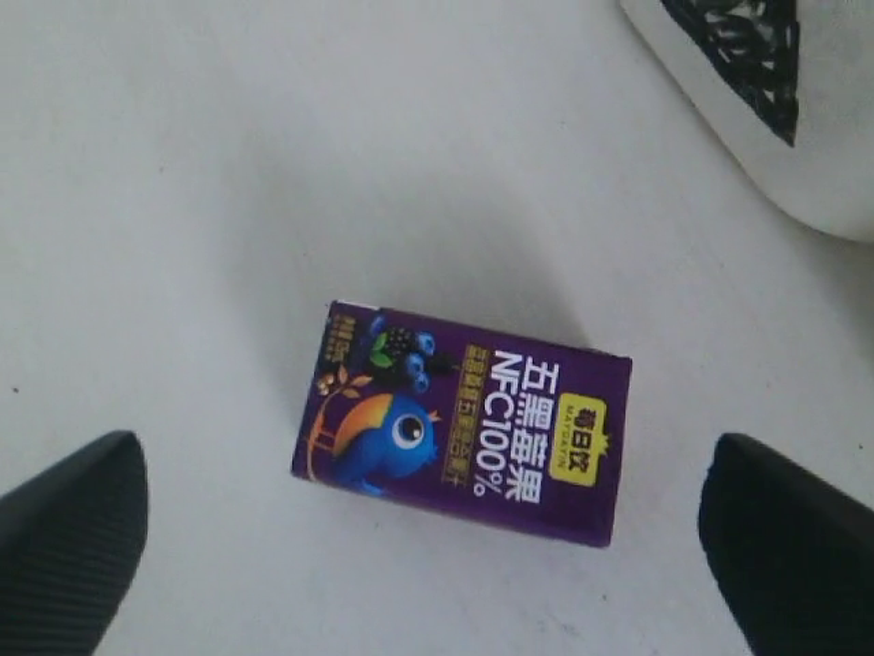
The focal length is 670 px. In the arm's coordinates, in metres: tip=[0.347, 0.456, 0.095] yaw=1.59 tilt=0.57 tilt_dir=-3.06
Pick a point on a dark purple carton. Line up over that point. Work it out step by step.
Dark purple carton: at (486, 427)
Going straight down, the gripper lands at: (436, 466)
Gap right in the picture ~ 0.013 m
Gap up in the picture ~ 0.011 m
Picture right, in the arm's axes = (cos(yaw), sin(yaw)) = (cos(1.59), sin(1.59)) = (-0.019, 1.000)
Picture up, in the arm's axes = (-sin(yaw), cos(yaw)) = (-1.000, -0.019)
Move = gap right * picture right + gap up * picture up = 0.013 * (-0.019, 1.000) + 0.011 * (-1.000, -0.019) = (-0.011, 0.013) m
Goal = tip + move = (0.347, 0.456) + (-0.011, 0.013) = (0.336, 0.469) m
Length of the move = sqrt((-0.011)**2 + 0.013**2) = 0.017 m
Lined up before the move (within 0.02 m)? 0.017 < 0.02, so yes
